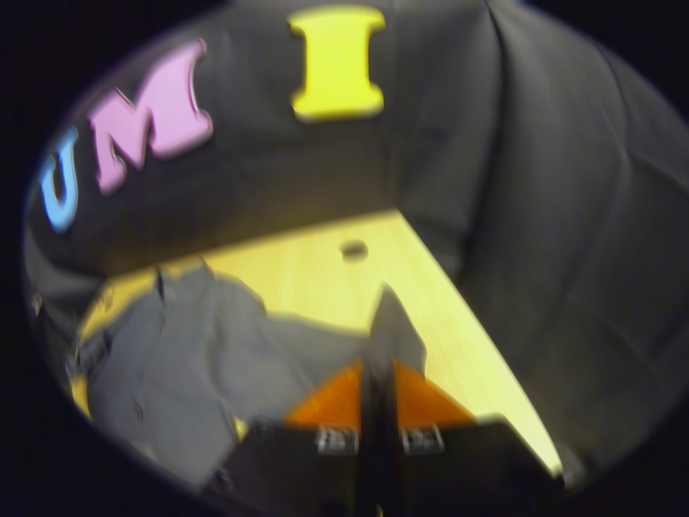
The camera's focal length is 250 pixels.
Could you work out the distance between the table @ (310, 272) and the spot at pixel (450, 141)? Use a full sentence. Between the table @ (310, 272) and the spot at pixel (450, 141), the distance is 42.0 centimeters.
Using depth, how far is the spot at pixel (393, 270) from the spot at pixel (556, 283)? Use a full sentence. In the real scene, the spot at pixel (393, 270) and the spot at pixel (556, 283) are separated by 33.2 centimeters, point to point.
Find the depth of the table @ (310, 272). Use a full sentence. The table @ (310, 272) has a depth from the camera of 43.1 centimeters.
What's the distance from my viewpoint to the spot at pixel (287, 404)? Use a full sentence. The spot at pixel (287, 404) sits 21.7 centimeters from the camera.
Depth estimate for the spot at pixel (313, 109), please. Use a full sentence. The camera sees the spot at pixel (313, 109) at a depth of 34.1 centimeters.
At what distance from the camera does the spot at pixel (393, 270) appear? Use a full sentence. The spot at pixel (393, 270) lies at roughly 39.3 centimeters from the camera.
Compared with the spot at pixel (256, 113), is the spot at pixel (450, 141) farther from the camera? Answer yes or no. yes
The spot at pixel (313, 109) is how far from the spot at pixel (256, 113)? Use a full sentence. A string stretched from the spot at pixel (256, 113) to the spot at pixel (313, 109) would measure 10.2 centimeters.
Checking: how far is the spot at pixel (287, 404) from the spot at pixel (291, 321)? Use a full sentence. The spot at pixel (287, 404) and the spot at pixel (291, 321) sit about 13.6 centimeters from each other.
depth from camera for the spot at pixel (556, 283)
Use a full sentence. From the lens, the spot at pixel (556, 283) is about 32.2 centimeters away.
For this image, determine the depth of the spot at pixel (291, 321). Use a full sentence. The spot at pixel (291, 321) has a depth from the camera of 32.4 centimeters.
